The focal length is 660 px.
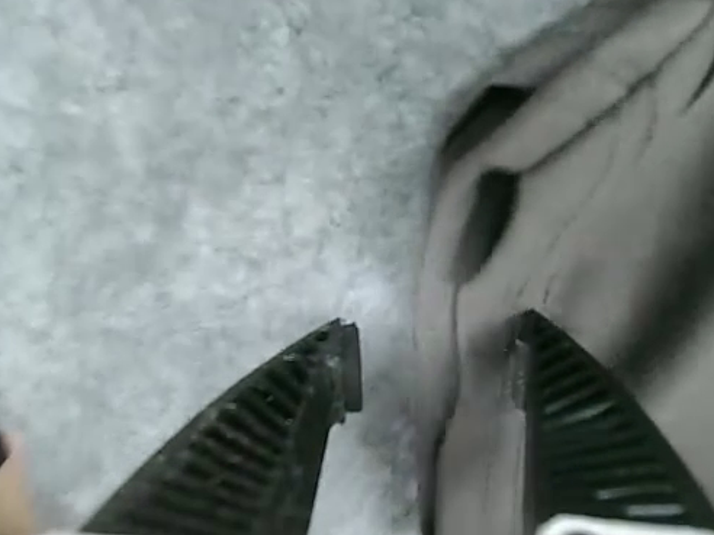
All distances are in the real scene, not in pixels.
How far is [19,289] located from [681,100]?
0.426 feet

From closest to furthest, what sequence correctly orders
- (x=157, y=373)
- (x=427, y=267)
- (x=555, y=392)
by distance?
(x=555, y=392)
(x=427, y=267)
(x=157, y=373)

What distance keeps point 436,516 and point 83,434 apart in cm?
8.4

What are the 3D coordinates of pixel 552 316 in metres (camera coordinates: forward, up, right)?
(0.125, -0.009, 0.037)

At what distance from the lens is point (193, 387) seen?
0.15 metres

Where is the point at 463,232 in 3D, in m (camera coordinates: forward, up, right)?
(0.117, 0.006, 0.019)

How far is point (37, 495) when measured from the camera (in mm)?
170

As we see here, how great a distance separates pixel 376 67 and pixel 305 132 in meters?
0.02

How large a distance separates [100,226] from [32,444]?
0.07 metres

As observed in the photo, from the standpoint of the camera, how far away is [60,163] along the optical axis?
4.83 inches

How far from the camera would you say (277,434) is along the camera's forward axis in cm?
10.1

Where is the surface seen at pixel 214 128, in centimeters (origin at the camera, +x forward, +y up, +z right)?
(11.6, 2.4, -2.5)

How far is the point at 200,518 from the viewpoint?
86 mm

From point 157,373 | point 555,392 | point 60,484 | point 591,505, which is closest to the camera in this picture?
point 591,505

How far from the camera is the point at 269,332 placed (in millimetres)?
138

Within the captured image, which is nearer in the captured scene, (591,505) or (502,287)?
(591,505)

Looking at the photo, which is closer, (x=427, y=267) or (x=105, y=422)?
(x=427, y=267)

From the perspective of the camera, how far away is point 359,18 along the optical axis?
0.340 ft

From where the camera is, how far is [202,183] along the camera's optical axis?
122 millimetres

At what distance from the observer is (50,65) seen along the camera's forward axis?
11.3 cm

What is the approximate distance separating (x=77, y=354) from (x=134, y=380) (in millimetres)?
13

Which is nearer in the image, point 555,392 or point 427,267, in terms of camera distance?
point 555,392

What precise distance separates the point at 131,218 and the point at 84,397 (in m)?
0.05
